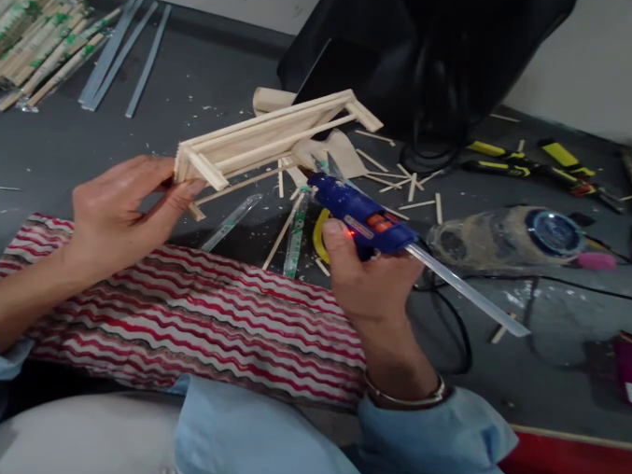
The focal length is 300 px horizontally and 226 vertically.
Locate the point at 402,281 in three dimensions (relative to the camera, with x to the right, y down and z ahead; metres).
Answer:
(0.059, 0.042, 0.263)

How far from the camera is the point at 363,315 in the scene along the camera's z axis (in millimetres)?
267

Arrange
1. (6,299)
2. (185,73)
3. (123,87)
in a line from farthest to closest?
(185,73)
(123,87)
(6,299)

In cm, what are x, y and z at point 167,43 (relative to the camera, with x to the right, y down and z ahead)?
(-20.5, -37.8, 36.0)

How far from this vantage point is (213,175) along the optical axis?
0.480 ft

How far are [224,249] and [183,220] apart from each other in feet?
0.216

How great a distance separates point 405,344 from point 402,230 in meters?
0.137

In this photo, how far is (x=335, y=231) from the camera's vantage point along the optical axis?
253mm

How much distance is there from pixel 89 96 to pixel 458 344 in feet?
1.998

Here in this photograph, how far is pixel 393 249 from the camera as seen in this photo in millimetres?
234

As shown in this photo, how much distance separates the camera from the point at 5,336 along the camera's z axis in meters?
0.173

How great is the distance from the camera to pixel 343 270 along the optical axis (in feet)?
0.825

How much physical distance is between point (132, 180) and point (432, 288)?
1.322 feet

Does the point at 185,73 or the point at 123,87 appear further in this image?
the point at 185,73

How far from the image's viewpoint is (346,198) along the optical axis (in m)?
0.244

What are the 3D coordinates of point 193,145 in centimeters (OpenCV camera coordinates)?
(-6.3, -6.5, 14.4)

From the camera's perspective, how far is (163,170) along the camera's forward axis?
0.546 feet

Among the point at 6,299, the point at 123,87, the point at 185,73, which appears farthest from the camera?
the point at 185,73

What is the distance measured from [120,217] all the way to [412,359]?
0.279 meters

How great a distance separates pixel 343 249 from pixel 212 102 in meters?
0.323

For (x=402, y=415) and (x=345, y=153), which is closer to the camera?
(x=402, y=415)

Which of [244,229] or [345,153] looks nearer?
[244,229]

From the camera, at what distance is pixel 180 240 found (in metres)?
0.310
